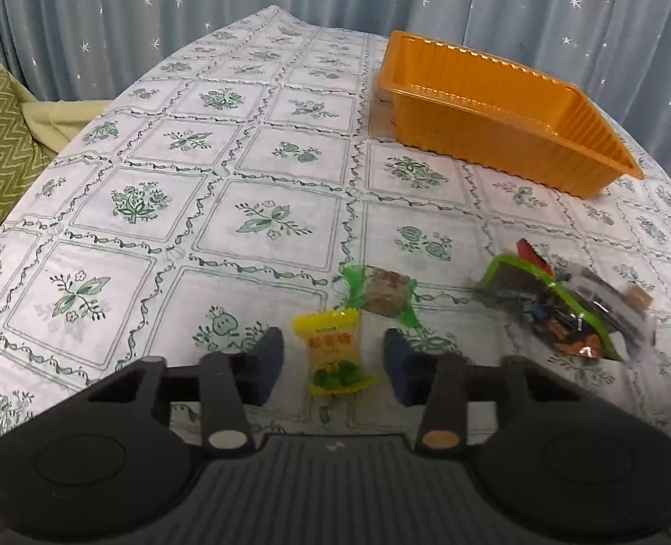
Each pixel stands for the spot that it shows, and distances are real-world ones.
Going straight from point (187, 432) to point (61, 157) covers 294 millimeters.
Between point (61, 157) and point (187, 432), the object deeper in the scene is point (61, 157).
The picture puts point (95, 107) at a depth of 710 millimeters.
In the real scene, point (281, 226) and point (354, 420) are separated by 129 millimeters, point to point.
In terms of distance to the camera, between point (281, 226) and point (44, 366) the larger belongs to point (281, 226).
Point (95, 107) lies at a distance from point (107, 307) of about 844 millimeters.
